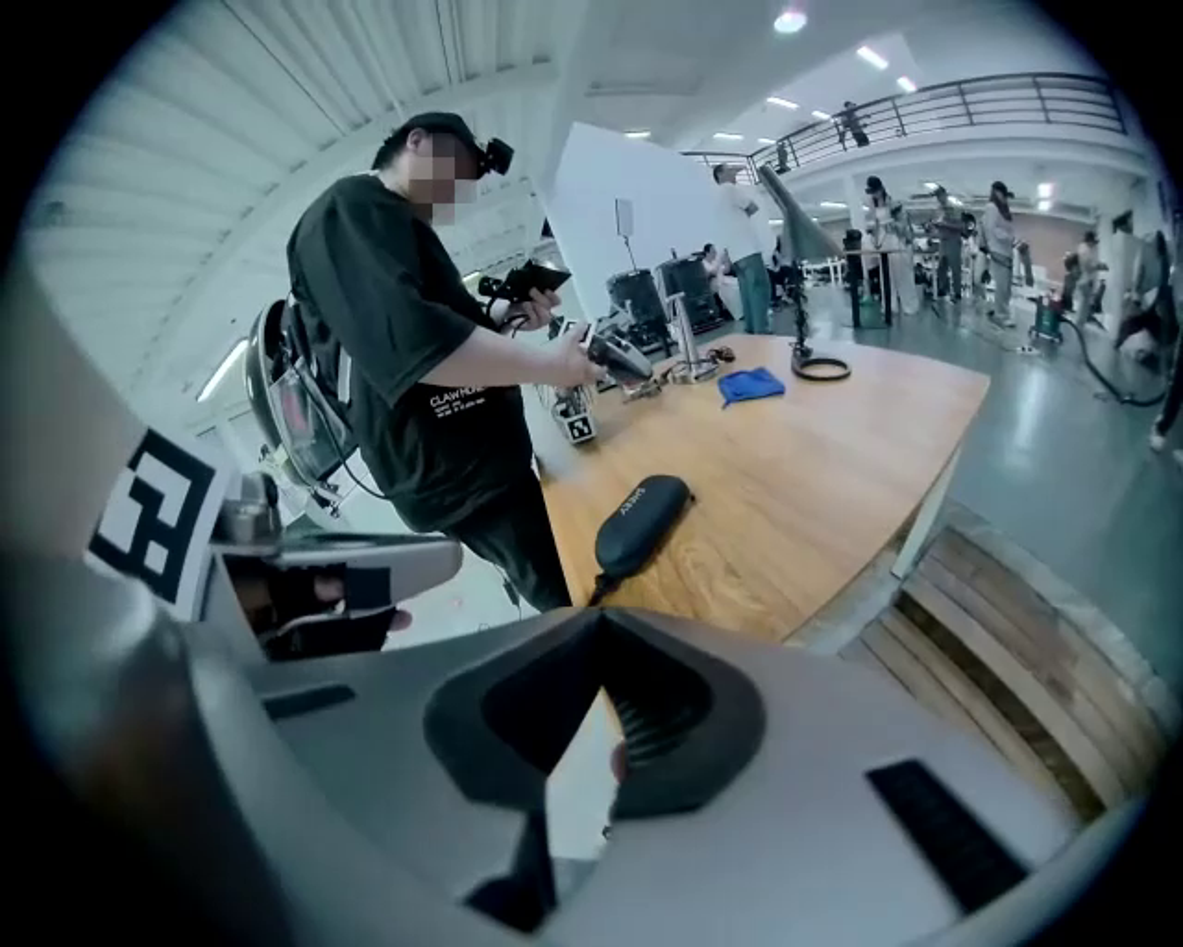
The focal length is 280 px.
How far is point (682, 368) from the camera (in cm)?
82.3
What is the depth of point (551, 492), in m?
0.548
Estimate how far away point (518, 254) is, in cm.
422.6
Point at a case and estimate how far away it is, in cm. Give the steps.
Position in the image: (636, 518)
Edges: (595, 581), (679, 478)
Size in pixels = sqrt((679 - 595)^2 + (581 - 478)^2) = 133 px
Real size: about 17.1 cm
Distance = focal length * real size / size in pixels = 280 * 17.1 / 133 = 36.0 cm
